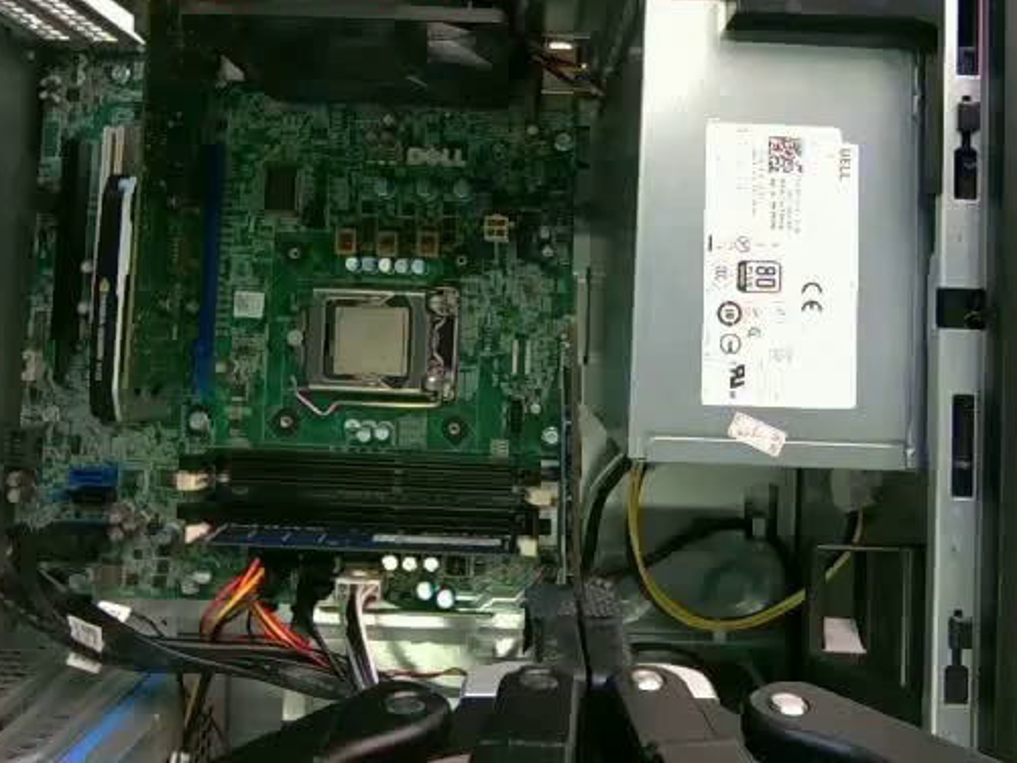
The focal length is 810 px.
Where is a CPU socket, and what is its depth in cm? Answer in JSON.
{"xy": [383, 344], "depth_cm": 35.5}
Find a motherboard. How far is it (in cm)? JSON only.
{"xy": [302, 344], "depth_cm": 35.6}
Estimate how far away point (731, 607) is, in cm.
36.5
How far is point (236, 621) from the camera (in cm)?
31.5
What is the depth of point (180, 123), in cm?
32.1
